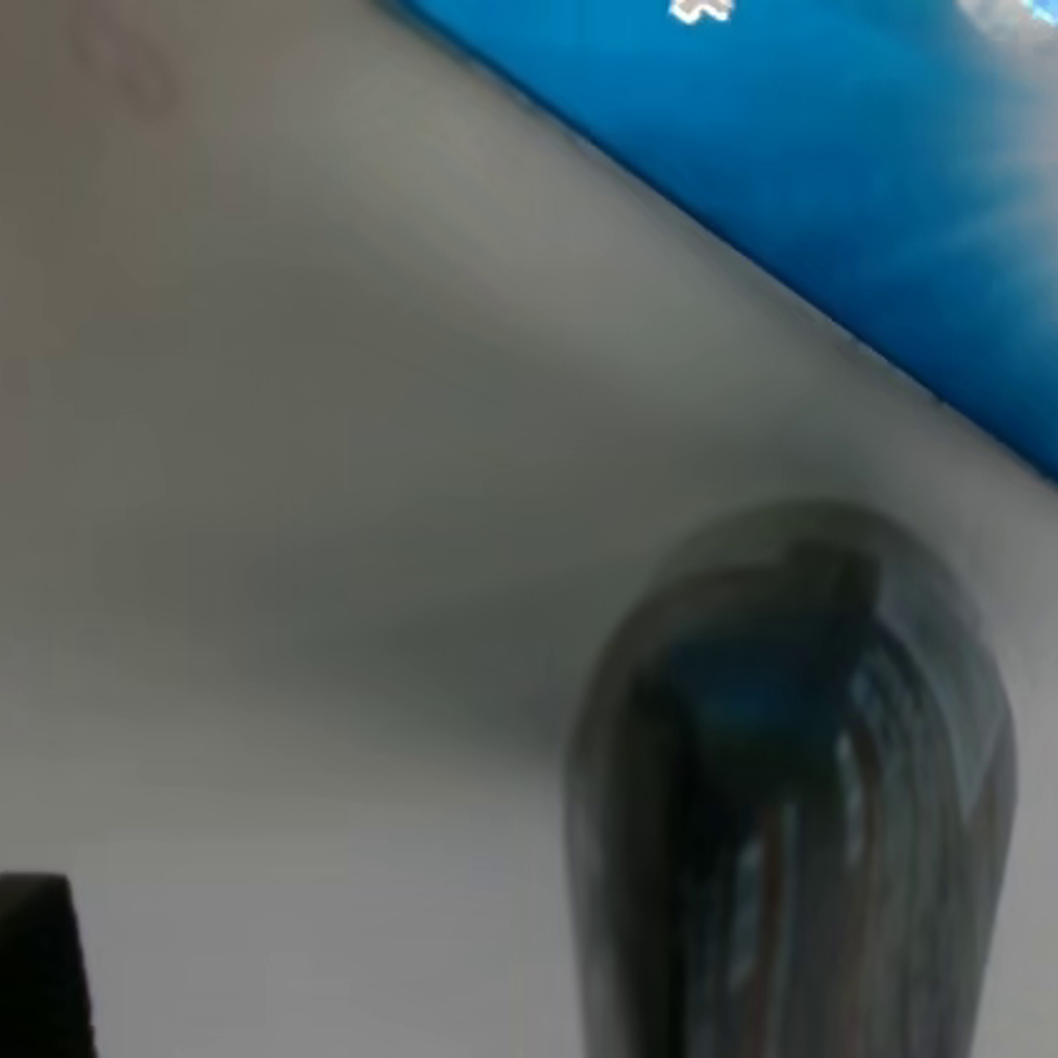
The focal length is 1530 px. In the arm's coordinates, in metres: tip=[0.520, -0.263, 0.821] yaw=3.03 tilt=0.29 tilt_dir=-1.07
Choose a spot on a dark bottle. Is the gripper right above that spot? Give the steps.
Dark bottle: at (790, 823)
Going straight down, the gripper lands at: (780, 740)
Error right in the picture ≈ 0.007 m
Error up in the picture ≈ 0.023 m, ignoring height (the point only appears below the landing spot because of the viewpoint)
Picture right, in the arm's axes = (cos(yaw), sin(yaw)) = (cos(3.03), sin(3.03)) = (-0.994, 0.111)
Picture up, in the arm's axes = (-sin(yaw), cos(yaw)) = (-0.111, -0.994)
Move = error right * picture right + error up * picture up = 0.007 * (-0.994, 0.111) + 0.023 * (-0.111, -0.994) = (-0.010, -0.022) m
Target = tip + move = (0.520, -0.263) + (-0.010, -0.022) = (0.510, -0.285) m
Distance to move = sqrt((-0.010)^2 + (-0.022)^2) = 0.024 m
Lined up (within 0.02 m)? 0.024 >= 0.02, so no
